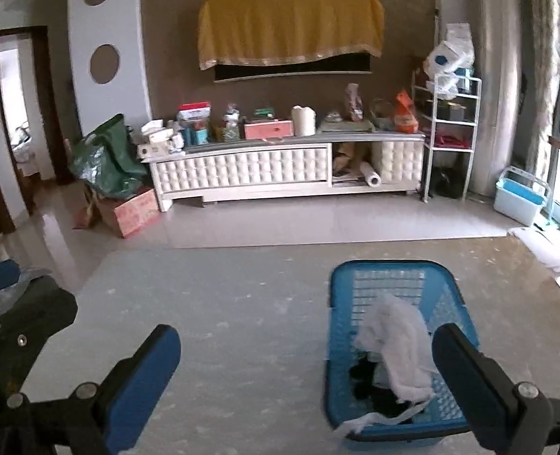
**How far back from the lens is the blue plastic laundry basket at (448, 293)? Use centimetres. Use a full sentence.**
The blue plastic laundry basket at (448, 293) has a depth from the camera of 36.7 centimetres.

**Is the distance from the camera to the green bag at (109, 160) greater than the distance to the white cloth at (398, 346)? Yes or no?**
Yes.

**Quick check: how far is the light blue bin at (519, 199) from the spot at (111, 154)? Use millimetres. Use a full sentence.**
Measured in 3D, the distance from the light blue bin at (519, 199) to the spot at (111, 154) is 2486 millimetres.

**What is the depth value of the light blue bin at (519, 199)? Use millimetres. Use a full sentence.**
The estimated depth of the light blue bin at (519, 199) from the camera is 1392 millimetres.

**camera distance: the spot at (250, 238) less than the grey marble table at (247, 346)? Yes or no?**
No.

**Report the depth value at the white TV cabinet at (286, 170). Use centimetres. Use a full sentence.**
From the viewpoint of this photo, the white TV cabinet at (286, 170) is 179.2 centimetres away.

